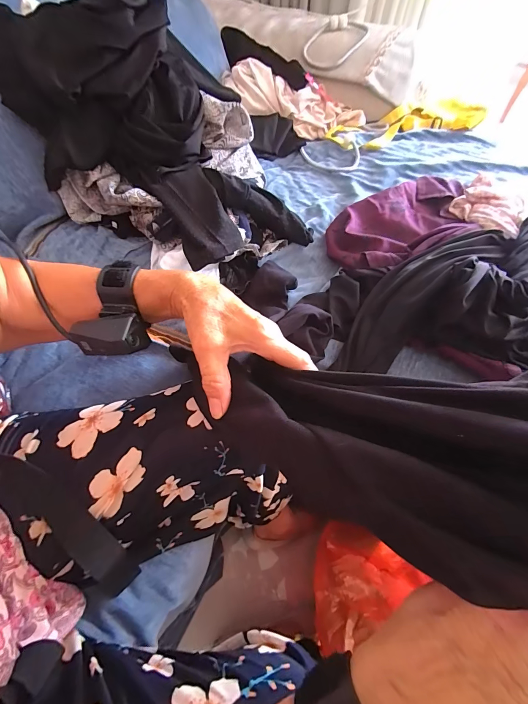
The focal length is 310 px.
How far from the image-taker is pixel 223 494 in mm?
354

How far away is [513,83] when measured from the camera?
1.741 meters

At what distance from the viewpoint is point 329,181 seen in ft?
2.242

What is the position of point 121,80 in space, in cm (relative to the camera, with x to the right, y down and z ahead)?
(-21.4, -40.7, 46.6)

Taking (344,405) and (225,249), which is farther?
(225,249)

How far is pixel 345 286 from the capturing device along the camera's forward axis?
0.470 meters

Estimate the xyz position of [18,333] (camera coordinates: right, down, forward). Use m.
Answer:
(-0.249, -0.019, 0.316)

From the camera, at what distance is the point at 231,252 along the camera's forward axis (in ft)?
1.500

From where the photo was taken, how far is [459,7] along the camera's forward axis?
1.154m

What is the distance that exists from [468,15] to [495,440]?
1.856 meters

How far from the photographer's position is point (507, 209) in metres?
0.495

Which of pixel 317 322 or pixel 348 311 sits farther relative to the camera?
pixel 348 311

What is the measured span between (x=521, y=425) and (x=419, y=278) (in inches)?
12.52

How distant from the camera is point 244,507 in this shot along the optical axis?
1.361ft

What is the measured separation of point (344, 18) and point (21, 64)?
0.823 meters

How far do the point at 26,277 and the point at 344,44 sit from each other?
3.333ft

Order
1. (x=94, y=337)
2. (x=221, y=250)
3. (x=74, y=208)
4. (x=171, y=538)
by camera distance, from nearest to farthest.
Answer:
1. (x=94, y=337)
2. (x=171, y=538)
3. (x=221, y=250)
4. (x=74, y=208)

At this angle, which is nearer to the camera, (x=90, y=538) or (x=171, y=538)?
(x=90, y=538)

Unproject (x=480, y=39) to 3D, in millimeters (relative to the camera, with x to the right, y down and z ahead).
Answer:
(959, -1383, 1376)

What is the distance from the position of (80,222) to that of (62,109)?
0.160 meters

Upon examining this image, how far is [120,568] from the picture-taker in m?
0.318

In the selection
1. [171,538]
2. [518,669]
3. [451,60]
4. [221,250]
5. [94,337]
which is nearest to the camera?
[518,669]

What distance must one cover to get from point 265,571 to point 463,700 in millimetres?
1110
